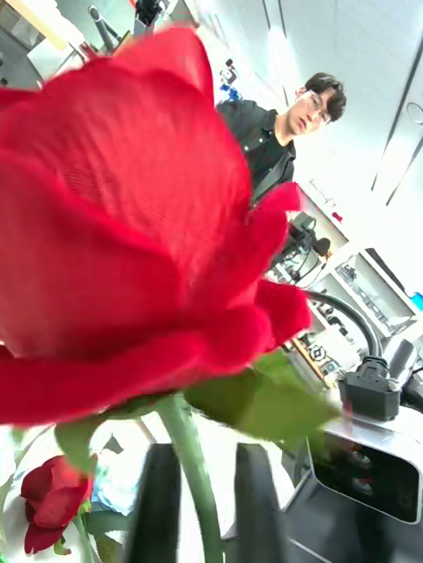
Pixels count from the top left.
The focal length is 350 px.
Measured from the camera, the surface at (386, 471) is 13 centimeters away.
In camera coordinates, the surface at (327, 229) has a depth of 523 centimeters.
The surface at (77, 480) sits 36 centimeters from the camera.
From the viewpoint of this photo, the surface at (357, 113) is 410 centimeters away.
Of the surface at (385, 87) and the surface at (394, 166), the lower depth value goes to the surface at (385, 87).
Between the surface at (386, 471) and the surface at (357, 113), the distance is 480 centimeters.
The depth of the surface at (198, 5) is 490 centimeters.
